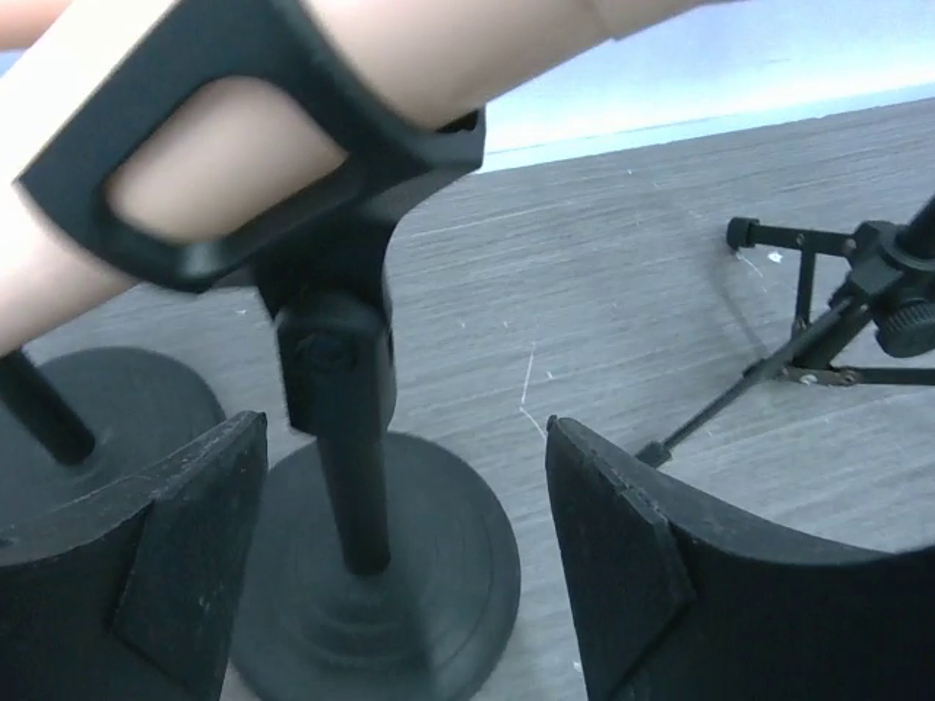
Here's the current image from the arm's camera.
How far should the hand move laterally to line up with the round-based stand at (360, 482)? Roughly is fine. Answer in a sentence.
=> The side-to-side move that centers the gripper on the round-based stand at (360, 482) is 12 millimetres to the left.
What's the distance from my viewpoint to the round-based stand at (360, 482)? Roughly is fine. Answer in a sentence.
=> Measured from the camera, the round-based stand at (360, 482) is 161 millimetres away.
